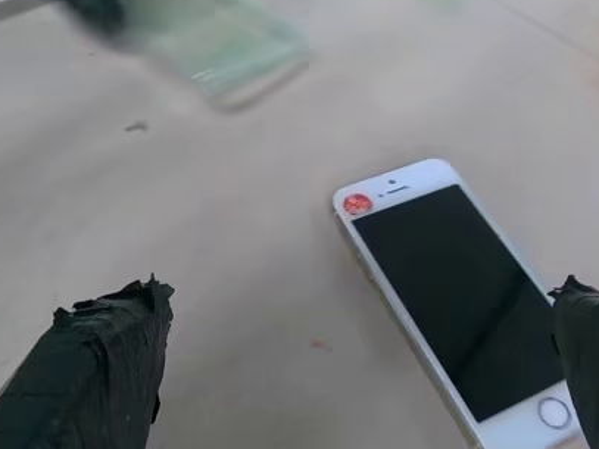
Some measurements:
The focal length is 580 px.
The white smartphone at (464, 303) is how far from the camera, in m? Around 0.202 metres.
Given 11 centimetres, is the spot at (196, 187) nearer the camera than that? Nope.
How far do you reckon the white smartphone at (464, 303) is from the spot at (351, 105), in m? Around 0.108 metres.
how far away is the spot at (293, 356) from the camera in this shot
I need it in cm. Around 19.0 centimetres.
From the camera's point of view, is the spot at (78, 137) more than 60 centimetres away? Nope.
